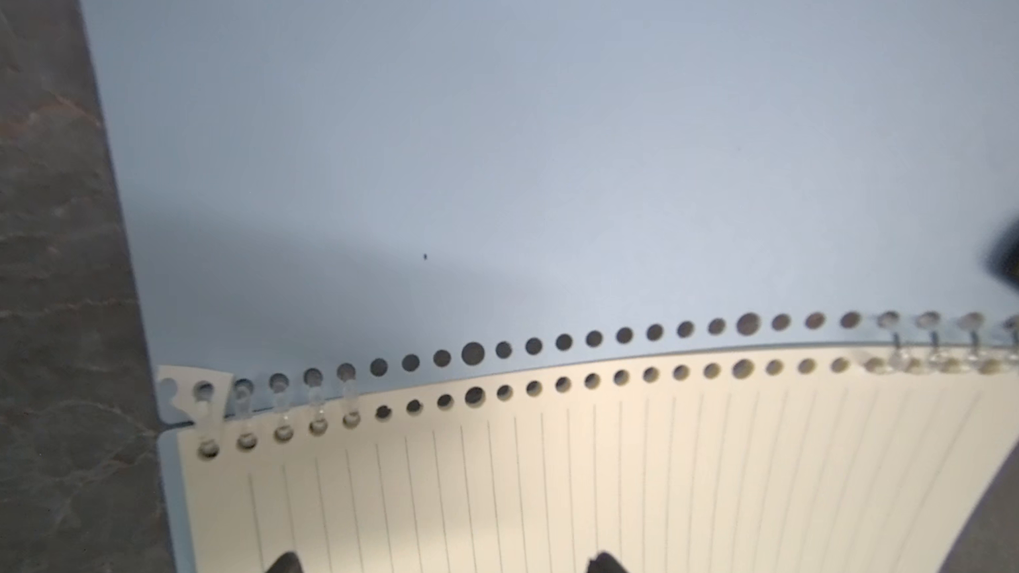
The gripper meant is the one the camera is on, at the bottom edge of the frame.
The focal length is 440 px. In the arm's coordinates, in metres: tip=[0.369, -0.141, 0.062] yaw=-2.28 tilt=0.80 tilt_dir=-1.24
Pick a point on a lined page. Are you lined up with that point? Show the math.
Lined page: pixel (504, 499)
Going straight down, the gripper lands at: (375, 518)
Gap right in the image ≈ 0.039 m
Gap up in the image ≈ 0.005 m
Image right, in the arm's axes = (cos(yaw), sin(yaw)) = (cos(-2.28), sin(-2.28)) = (-0.651, -0.759)
Image up, in the arm's axes = (-sin(yaw), cos(yaw)) = (0.759, -0.651)
Move = gap right * image right + gap up * image up = 0.039 * (-0.651, -0.759) + 0.005 * (0.759, -0.651) = (-0.022, -0.033) m
Target = tip + move = (0.369, -0.141) + (-0.022, -0.033) = (0.347, -0.174) m
Length of the move = sqrt((-0.022)^2 + (-0.033)^2) = 0.040 m
Lined up (within 0.02 m)? 0.040 >= 0.02, so no
